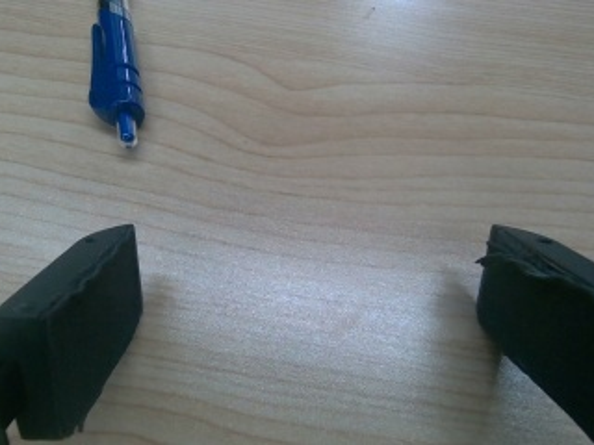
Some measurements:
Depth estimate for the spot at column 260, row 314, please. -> 10.1 centimeters.
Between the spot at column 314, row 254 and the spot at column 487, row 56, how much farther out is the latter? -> 3.8 centimeters.
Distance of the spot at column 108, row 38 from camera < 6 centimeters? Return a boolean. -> False
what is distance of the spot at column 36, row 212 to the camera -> 11.1 centimeters.
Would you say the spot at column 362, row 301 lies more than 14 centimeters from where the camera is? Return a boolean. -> False
